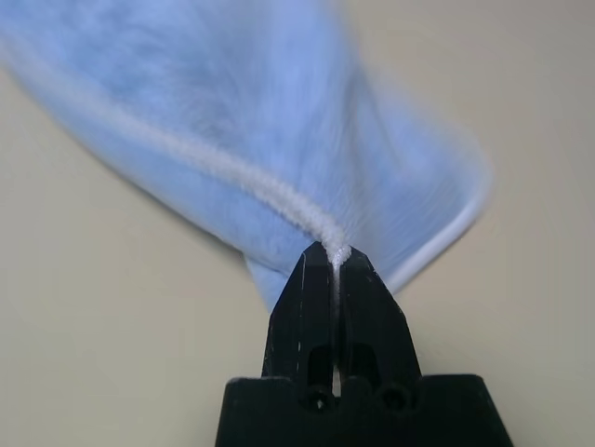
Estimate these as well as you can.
Is the point at 166,59 at less than 40 centimeters from the camera? Answer in JSON. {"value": true}
Say the depth of the point at 100,300. (Unit: centimeters) Answer in JSON. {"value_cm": 16.1}
How far do you reckon the point at 566,298 is from the point at 166,59? (Unit: centimeters) Answer in JSON. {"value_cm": 25.0}
Give me the depth of the point at 566,298. (Unit: centimeters) Answer in JSON. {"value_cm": 20.2}
Is it the point at 197,287 or the point at 34,141 that's closer to the camera? Answer in JSON. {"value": "point at 197,287"}
Camera-to-point at 190,30 range? (Unit: centimeters) Answer in JSON. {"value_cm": 18.8}
